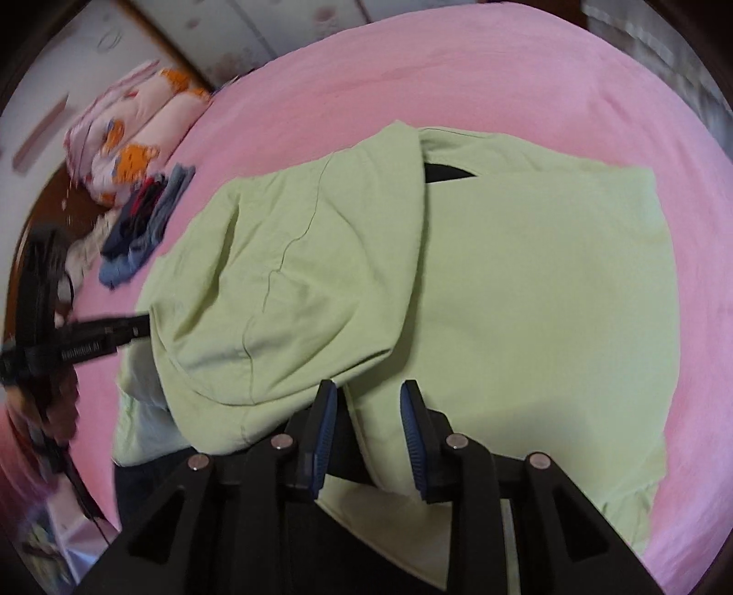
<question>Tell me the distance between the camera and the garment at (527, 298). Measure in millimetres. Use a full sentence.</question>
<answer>The range from the camera to the garment at (527, 298) is 135 mm.</answer>
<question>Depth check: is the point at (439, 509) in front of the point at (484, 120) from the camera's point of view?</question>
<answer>Yes.</answer>
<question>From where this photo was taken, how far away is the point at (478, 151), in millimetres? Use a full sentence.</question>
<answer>The point at (478, 151) lies at roughly 186 mm from the camera.</answer>
